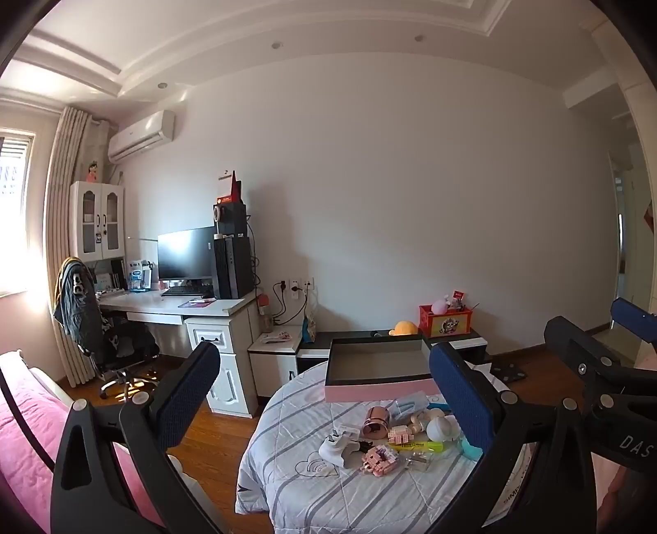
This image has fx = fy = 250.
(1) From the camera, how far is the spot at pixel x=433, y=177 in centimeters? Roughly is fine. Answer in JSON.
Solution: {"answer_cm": 158}
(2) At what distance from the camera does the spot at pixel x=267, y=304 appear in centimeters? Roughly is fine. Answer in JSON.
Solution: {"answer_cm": 166}
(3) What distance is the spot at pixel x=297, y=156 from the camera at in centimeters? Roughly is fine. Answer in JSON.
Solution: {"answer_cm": 166}
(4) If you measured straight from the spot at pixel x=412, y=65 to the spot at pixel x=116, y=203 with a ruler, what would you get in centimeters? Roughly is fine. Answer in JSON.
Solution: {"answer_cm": 293}
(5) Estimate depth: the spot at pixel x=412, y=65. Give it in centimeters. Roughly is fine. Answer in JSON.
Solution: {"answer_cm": 147}
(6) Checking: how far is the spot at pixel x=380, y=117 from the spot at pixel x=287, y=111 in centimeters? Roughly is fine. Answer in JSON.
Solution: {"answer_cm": 70}
